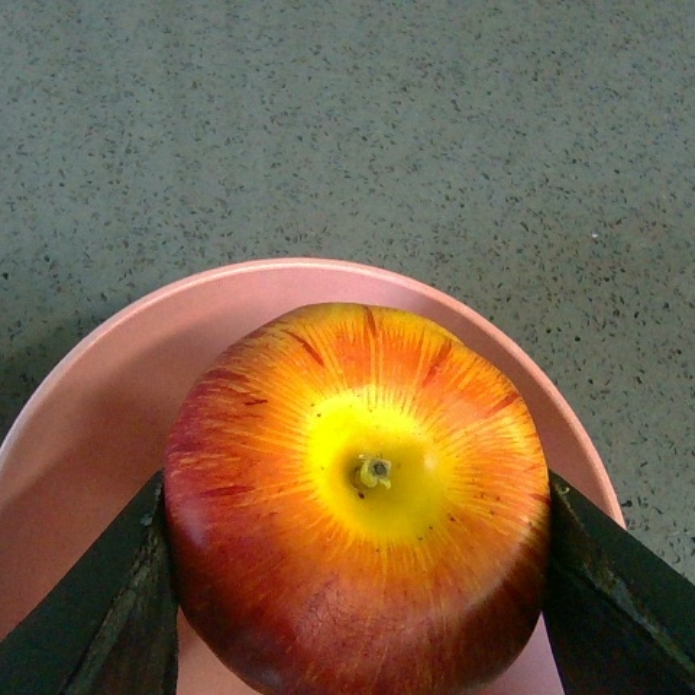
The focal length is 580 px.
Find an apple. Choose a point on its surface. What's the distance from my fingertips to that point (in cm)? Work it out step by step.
Where the fingertips would meet: pixel (341, 477), depth ~ 10.2 cm
Apple: pixel (356, 485), depth ~ 8.5 cm
Ahead = object depth - fingertip depth = 8.5 - 10.2 = -1.7 cm
Right of the fingertips ~ 0.1 cm
Down from the fingertips ~ -0.2 cm
Distance = sqrt(ahead**2 + right**2 + down**2) = sqrt((-1.7)**2 + 0.1**2 + (-0.2)**2) = 1.7 cm
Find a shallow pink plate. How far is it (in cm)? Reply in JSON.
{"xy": [83, 445], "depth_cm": 12.6}
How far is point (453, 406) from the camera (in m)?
0.09
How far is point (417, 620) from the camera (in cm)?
7.5
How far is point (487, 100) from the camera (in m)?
0.26
